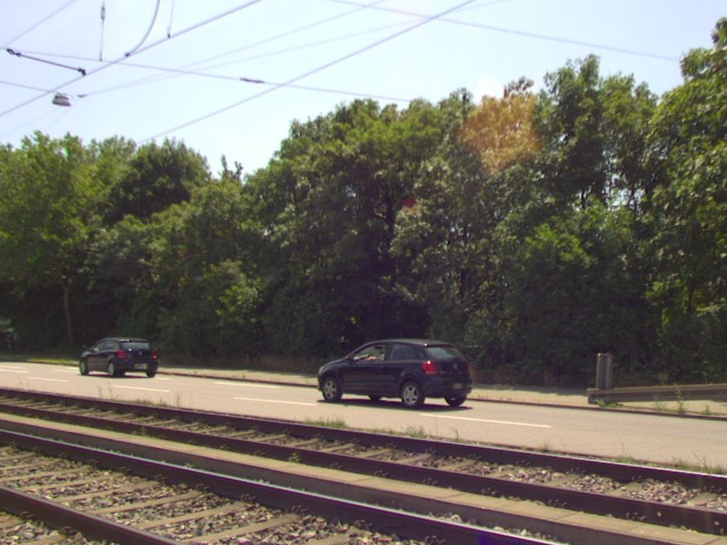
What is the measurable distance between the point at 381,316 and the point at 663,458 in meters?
22.5

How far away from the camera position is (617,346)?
69.9 feet

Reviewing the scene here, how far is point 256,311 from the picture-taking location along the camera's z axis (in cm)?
3513

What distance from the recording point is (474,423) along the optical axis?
15.0m

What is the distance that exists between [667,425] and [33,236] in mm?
49162

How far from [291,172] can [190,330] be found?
28.9 ft

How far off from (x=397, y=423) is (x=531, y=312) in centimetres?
895

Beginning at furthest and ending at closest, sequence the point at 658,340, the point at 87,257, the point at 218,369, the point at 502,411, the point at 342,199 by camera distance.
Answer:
the point at 87,257
the point at 218,369
the point at 342,199
the point at 658,340
the point at 502,411

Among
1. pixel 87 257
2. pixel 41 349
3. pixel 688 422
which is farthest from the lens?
pixel 41 349

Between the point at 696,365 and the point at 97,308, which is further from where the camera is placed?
the point at 97,308

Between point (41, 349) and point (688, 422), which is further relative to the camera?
point (41, 349)

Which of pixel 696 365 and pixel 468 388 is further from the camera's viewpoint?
pixel 696 365

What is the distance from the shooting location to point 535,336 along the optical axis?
901 inches

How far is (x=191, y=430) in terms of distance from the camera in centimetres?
1257

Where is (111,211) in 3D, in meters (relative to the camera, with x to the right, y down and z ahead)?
(-17.19, -4.00, 55.66)

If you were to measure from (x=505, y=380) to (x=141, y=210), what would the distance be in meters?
39.9

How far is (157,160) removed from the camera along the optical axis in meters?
53.0

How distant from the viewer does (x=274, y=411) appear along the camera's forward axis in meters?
17.7

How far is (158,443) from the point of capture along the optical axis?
10.4m

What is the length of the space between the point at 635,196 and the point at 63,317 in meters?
46.0

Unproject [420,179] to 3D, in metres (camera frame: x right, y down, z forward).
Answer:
(2.39, -3.74, 33.20)

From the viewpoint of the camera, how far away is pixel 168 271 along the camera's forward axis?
4260cm

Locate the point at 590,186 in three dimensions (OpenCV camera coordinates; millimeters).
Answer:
(6947, -2549, 24094)
